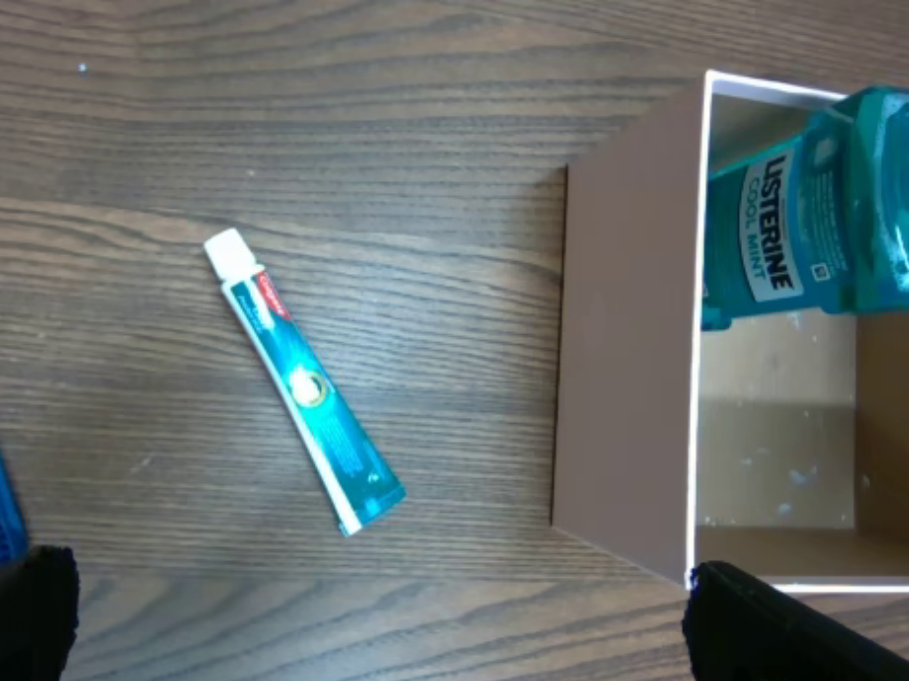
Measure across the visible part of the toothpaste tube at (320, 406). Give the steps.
Real size ≈ 14.2 cm
Endpoints: (233, 229), (376, 517)
Size in the image = sqrt((376 - 233)^2 + (517 - 229)^2) = 322 px
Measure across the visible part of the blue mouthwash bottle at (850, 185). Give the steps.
Real size ≈ 7.4 cm
Endpoints: (841, 101), (864, 313)
Size in the image = sqrt((864 - 841)^2 + (313 - 101)^2) = 213 px
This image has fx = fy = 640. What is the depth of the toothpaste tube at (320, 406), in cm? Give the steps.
Depth = focal length * real size / size in the image = 640 * 14.2 / 322 = 28.2 cm
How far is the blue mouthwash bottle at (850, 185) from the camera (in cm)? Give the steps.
Depth = focal length * real size / size in the image = 640 * 7.4 / 213 = 22.2 cm
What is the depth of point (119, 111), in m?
0.284
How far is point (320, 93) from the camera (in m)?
0.303
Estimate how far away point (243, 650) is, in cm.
28.4
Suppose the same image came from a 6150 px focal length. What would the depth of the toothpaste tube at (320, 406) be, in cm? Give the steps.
Depth = focal length * real size / size in the image = 6150 * 14.2 / 322 = 271.2 cm
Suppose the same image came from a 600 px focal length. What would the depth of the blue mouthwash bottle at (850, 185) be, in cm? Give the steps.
Depth = focal length * real size / size in the image = 600 * 7.4 / 213 = 20.8 cm
